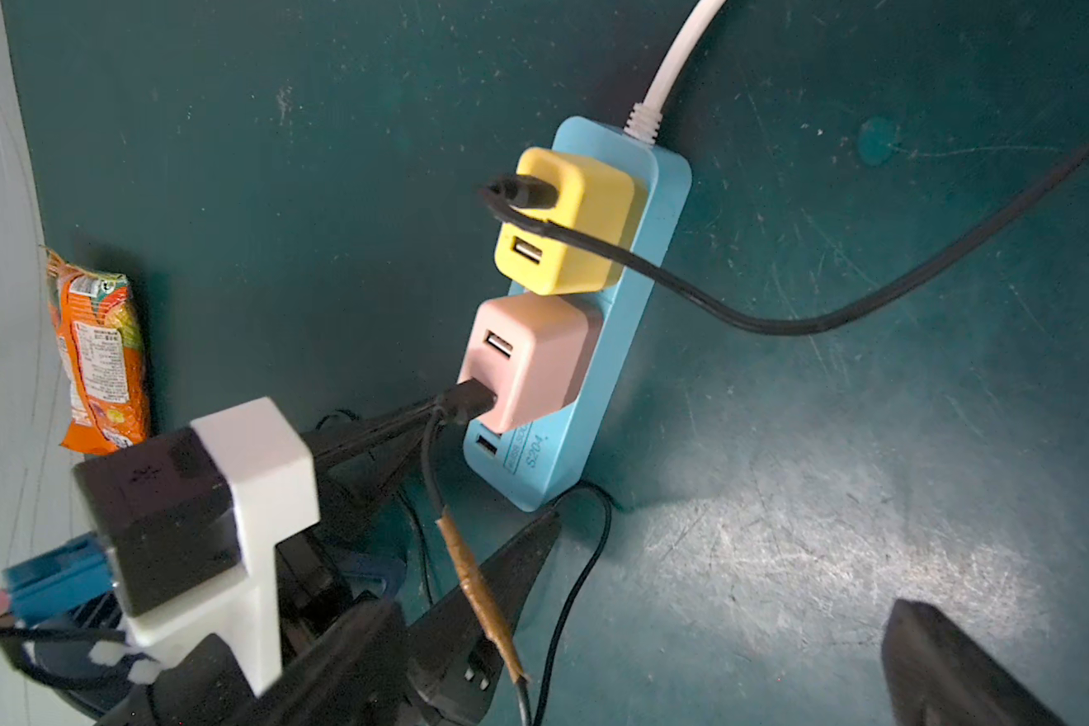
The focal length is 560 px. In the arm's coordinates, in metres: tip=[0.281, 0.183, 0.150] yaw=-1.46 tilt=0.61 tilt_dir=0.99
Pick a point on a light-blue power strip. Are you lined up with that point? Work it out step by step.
Light-blue power strip: pixel (530, 462)
Spot straight below the gripper: (800, 431)
Gap right in the picture ≈ -0.113 m
Gap up in the picture ≈ -0.023 m
Picture right, in the arm's axes = (cos(yaw), sin(yaw)) = (cos(-1.46), sin(-1.46)) = (0.111, -0.994)
Picture up, in the arm's axes = (-sin(yaw), cos(yaw)) = (0.994, 0.111)
Move = gap right * picture right + gap up * picture up = -0.113 * (0.111, -0.994) + (-0.023) * (0.994, 0.111) = (-0.035, 0.110) m
Goal = tip + move = (0.281, 0.183) + (-0.035, 0.110) = (0.246, 0.293) m
Distance to move = sqrt((-0.035)^2 + 0.110^2) = 0.115 m
Lined up (within 0.02 m)? 0.115 >= 0.02, so no
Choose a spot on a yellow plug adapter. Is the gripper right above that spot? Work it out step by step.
Yellow plug adapter: pixel (596, 207)
Spot straight below the gripper: (800, 431)
Gap right in the picture ≈ -0.060 m
Gap up in the picture ≈ 0.079 m
Picture right, in the arm's axes = (cos(yaw), sin(yaw)) = (cos(-1.46), sin(-1.46)) = (0.111, -0.994)
Picture up, in the arm's axes = (-sin(yaw), cos(yaw)) = (0.994, 0.111)
Move = gap right * picture right + gap up * picture up = -0.060 * (0.111, -0.994) + 0.079 * (0.994, 0.111) = (0.072, 0.068) m
Goal = tip + move = (0.281, 0.183) + (0.072, 0.068) = (0.353, 0.251) m
Distance to move = sqrt(0.072^2 + 0.068^2) = 0.099 m
Lined up (within 0.02 m)? 0.099 >= 0.02, so no
